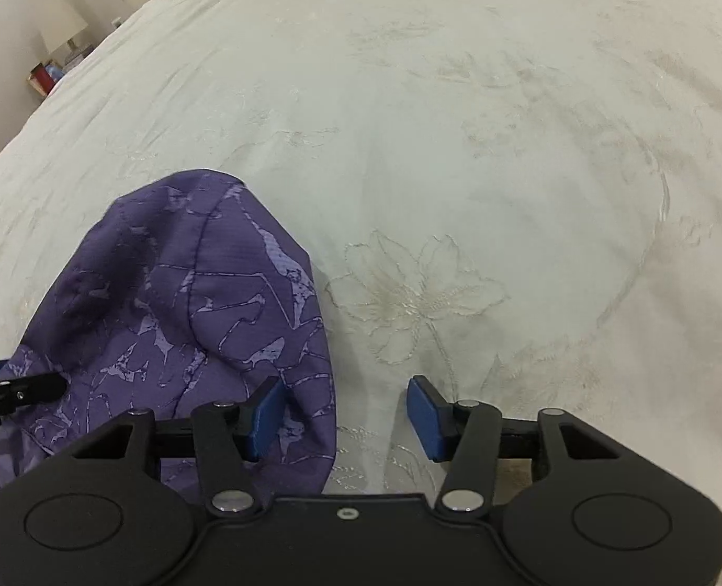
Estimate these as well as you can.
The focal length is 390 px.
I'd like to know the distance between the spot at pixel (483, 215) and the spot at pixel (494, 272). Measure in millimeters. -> 30 mm.
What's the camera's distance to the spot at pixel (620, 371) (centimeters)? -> 11.6 cm.
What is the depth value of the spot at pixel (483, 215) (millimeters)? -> 168 mm.
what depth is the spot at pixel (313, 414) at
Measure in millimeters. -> 130 mm.
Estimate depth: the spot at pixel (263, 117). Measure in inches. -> 9.9 in.
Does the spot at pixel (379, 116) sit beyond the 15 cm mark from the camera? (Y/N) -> Y.
